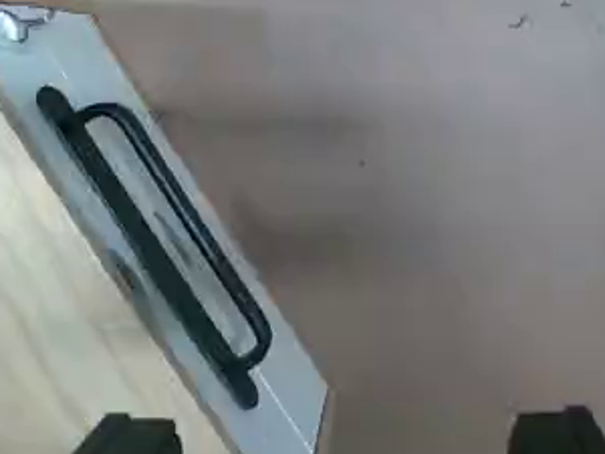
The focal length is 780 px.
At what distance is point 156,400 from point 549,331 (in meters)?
0.320

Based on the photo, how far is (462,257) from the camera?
1.895 ft

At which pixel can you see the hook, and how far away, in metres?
(23, 25), 0.443 metres

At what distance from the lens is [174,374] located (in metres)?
0.389

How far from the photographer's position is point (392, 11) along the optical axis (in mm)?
544

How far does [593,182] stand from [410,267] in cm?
15.0

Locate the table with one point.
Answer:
(553, 156)

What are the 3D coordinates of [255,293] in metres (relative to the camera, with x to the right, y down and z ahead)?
(-0.033, 0.047, 0.578)

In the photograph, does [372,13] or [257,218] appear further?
[257,218]

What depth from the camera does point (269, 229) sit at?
59.1 centimetres

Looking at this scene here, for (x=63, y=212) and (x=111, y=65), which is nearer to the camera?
(x=63, y=212)

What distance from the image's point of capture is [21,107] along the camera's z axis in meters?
0.395

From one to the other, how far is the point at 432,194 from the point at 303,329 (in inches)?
5.64

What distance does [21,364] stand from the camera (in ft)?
1.308

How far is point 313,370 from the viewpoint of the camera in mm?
595

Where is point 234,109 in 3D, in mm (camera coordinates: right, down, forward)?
(-48, -86, 574)

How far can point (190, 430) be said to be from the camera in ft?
1.291

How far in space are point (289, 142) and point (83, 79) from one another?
0.155 meters
